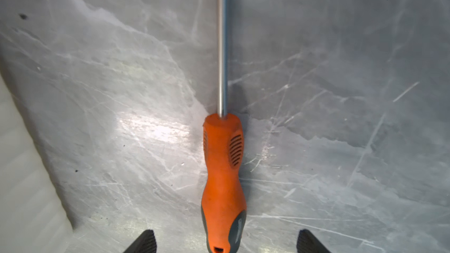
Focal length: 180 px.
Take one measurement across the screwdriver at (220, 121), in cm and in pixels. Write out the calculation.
Actual size: about 1.8 cm
Edges: (204, 121), (240, 121)
Apparent size = 240 - 204 = 36 px
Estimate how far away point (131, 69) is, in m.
0.093
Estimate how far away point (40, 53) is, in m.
0.093
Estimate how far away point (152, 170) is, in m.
0.130
